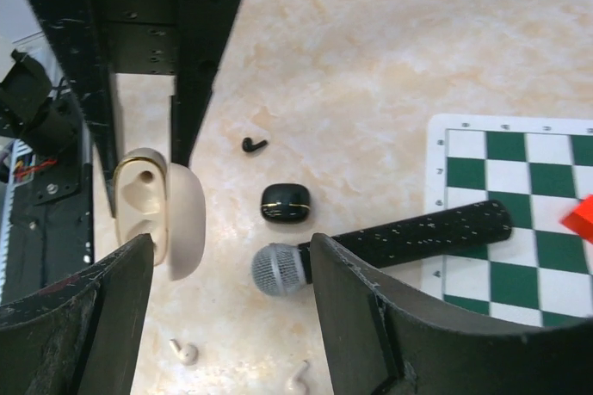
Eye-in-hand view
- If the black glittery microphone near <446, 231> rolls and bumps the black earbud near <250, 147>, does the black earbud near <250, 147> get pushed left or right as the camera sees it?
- left
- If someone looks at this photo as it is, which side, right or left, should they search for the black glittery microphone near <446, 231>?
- right
